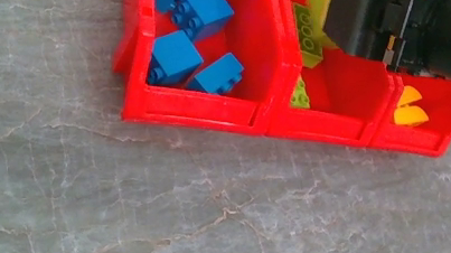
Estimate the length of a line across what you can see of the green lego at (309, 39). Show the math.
Actual span ≈ 6.7 cm
Edge pixels: (303, 5), (314, 66)
Apparent span = √((314 − 303)² + (66 − 5)²) = 62 px
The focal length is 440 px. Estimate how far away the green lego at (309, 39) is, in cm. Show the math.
Depth = focal length × actual span / apparent span = 440 × 6.7 / 62 = 47.5 cm
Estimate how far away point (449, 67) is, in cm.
28.1
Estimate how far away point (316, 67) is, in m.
0.480
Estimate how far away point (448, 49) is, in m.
0.275
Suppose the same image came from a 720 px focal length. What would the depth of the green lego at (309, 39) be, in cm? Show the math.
Depth = focal length × actual span / apparent span = 720 × 6.7 / 62 = 77.8 cm
